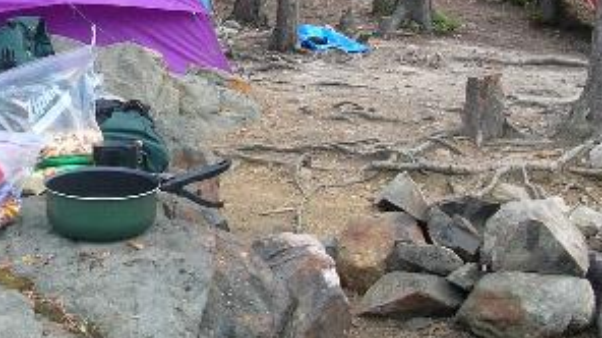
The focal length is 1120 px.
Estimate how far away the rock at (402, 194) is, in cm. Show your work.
Opposite edges: (378, 190), (430, 208)
Real size ≈ 26.7 cm
Size in pixels = sqrt((430 - 378)^2 + (208 - 190)^2) = 55 px
Distance = focal length * real size / size in pixels = 1120 * 26.7 / 55 = 543.7 cm
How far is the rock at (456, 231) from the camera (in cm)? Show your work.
Opposite edges: (426, 219), (480, 247)
Real size ≈ 27.8 cm
Size in pixels = sqrt((480 - 426)^2 + (247 - 219)^2) = 61 px
Distance = focal length * real size / size in pixels = 1120 * 27.8 / 61 = 510.4 cm
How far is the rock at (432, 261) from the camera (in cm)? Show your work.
Opposite edges: (392, 254), (464, 264)
Real size ≈ 32.2 cm
Size in pixels = sqrt((464 - 392)^2 + (264 - 254)^2) = 73 px
Distance = focal length * real size / size in pixels = 1120 * 32.2 / 73 = 494.0 cm
